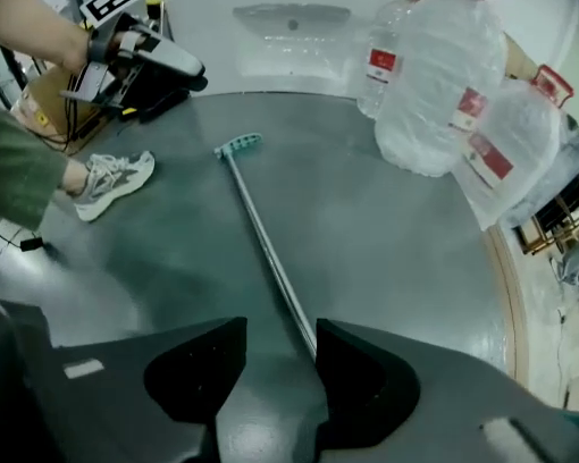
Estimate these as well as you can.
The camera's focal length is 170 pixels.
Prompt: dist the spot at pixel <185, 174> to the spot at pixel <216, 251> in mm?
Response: Approximately 241 mm.

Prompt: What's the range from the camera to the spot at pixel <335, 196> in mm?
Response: Its depth is about 339 mm.

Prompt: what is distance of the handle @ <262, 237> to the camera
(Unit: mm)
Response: Approximately 279 mm.

